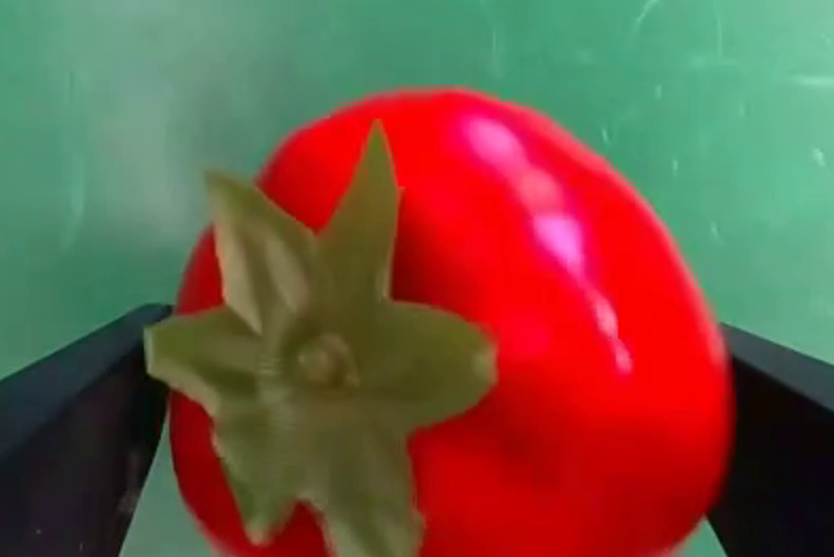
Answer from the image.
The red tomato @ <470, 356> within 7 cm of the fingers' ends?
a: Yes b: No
a
